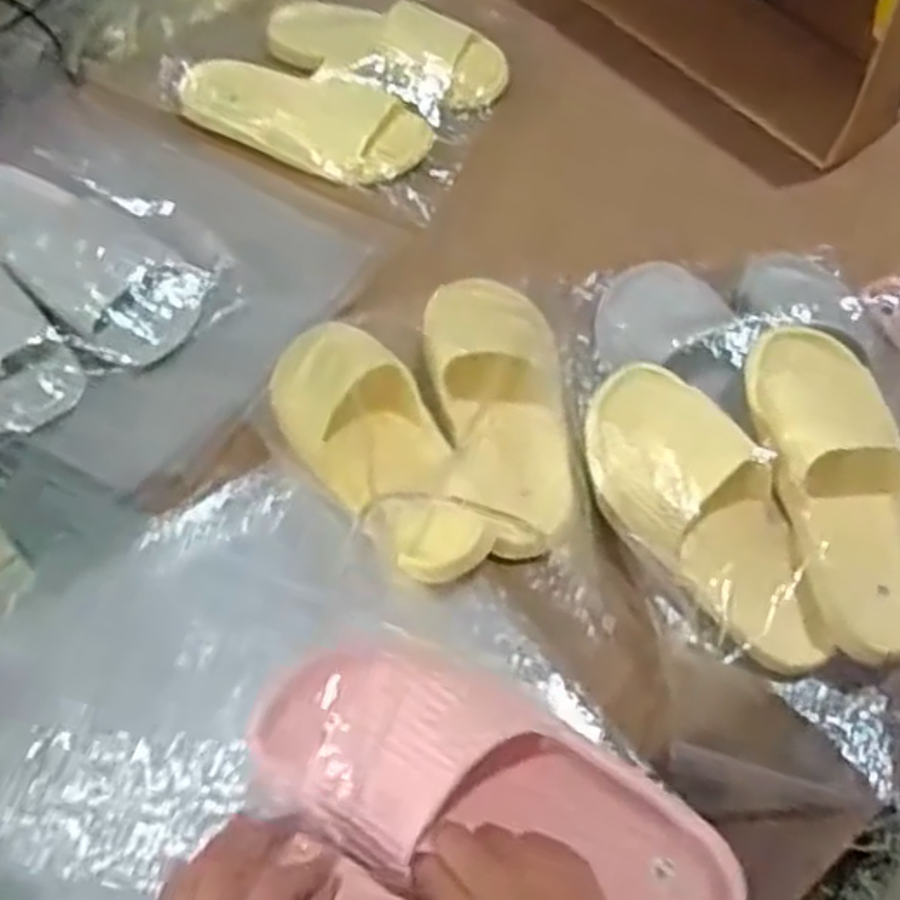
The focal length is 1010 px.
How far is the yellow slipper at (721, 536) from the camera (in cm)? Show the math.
Edge pixels: (583, 419), (830, 654)
Physical size parallel to the image plane ~ 24.4 cm
Size in the image = sqrt((830 - 583)**2 + (654 - 419)**2) = 341 px
Depth = focal length * physical size / size in the image = 1010 * 24.4 / 341 = 72.3 cm
